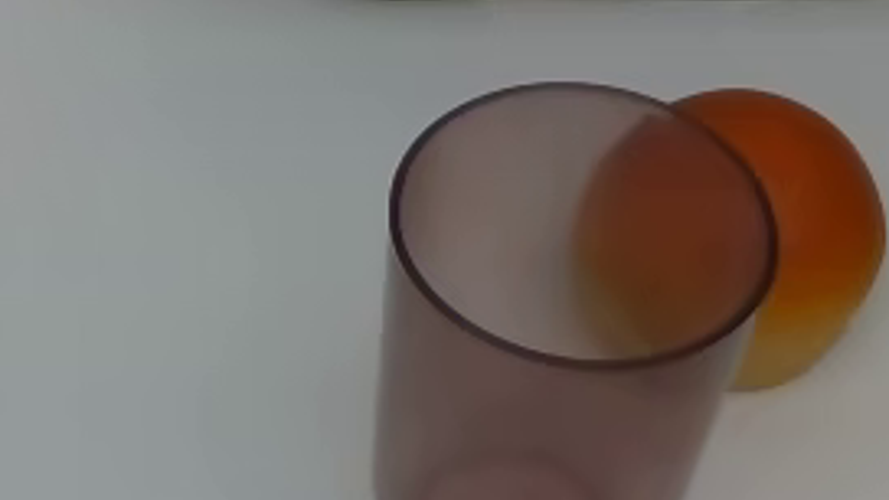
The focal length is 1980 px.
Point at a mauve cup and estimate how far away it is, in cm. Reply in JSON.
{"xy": [583, 240], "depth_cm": 40.6}
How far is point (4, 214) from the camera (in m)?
0.495
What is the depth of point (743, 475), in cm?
44.8
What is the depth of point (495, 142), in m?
0.387
